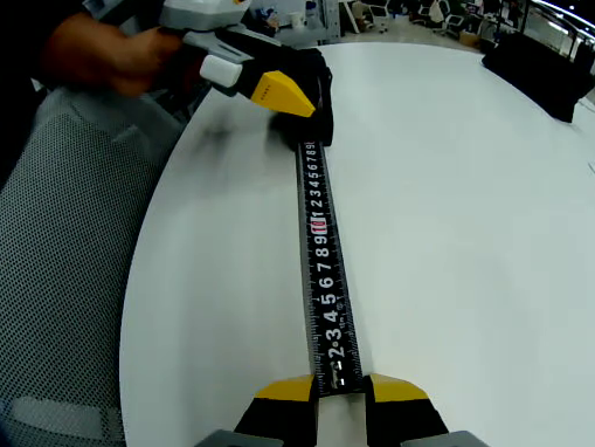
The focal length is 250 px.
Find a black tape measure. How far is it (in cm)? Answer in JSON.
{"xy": [331, 334], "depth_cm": 12.1}
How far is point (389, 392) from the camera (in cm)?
8.6
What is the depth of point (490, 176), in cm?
18.2
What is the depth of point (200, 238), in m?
0.174
